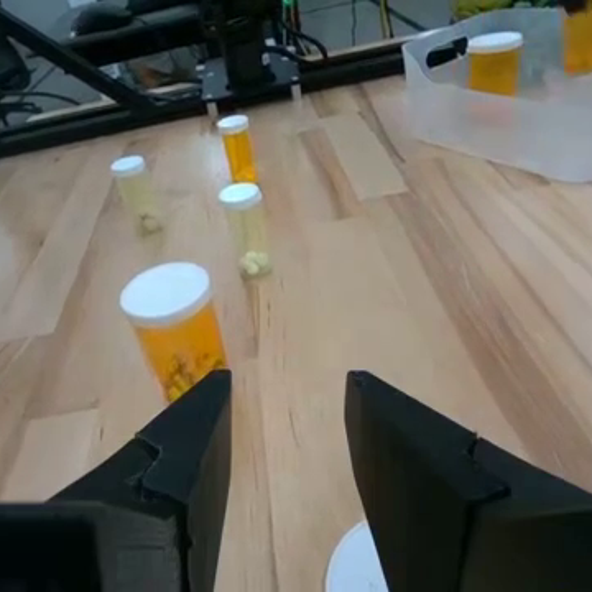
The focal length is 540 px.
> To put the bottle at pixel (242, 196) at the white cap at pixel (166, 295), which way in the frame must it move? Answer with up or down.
down
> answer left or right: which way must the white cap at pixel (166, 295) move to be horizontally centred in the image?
right
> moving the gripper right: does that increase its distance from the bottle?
yes
